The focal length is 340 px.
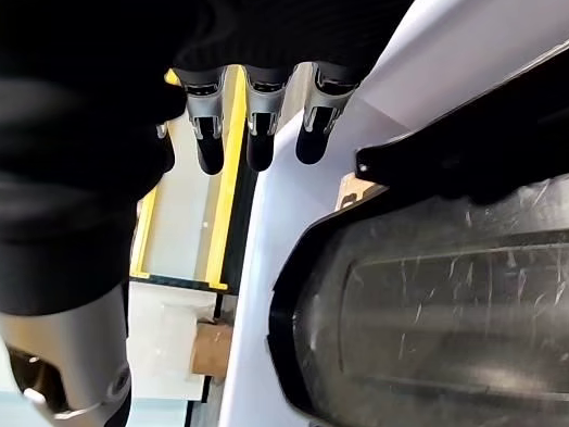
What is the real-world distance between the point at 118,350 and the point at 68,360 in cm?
1.1

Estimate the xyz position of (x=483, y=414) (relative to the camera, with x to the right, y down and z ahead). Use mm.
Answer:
(80, 82, 149)

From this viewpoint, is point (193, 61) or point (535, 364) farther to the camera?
point (535, 364)

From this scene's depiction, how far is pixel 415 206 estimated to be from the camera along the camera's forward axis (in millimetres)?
188

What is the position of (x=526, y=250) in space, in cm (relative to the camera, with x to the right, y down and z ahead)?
(9.3, 1.5, 14.7)

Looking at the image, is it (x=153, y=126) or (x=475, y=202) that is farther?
(x=475, y=202)

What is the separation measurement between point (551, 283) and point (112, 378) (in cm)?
15.2

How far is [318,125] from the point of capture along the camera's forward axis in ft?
0.494

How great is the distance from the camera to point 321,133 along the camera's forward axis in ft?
0.505

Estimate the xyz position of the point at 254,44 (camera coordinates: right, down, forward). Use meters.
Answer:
(-0.007, -0.037, 0.076)

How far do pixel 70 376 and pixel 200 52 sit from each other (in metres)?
0.077

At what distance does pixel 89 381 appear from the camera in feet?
0.232

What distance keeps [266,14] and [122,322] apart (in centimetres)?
7.1

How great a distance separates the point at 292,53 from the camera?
0.268 feet

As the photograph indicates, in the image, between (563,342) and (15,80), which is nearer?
(15,80)

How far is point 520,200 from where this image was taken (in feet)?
0.495

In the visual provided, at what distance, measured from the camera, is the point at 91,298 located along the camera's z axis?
6.3cm

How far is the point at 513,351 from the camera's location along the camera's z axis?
0.476ft

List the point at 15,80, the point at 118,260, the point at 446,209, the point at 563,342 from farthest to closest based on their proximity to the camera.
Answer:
the point at 446,209 → the point at 563,342 → the point at 118,260 → the point at 15,80

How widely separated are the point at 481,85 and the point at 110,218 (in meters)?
0.186

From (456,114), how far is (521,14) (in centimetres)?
4.4

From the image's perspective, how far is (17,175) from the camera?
46mm

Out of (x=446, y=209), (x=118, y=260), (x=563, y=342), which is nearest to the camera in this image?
(x=118, y=260)
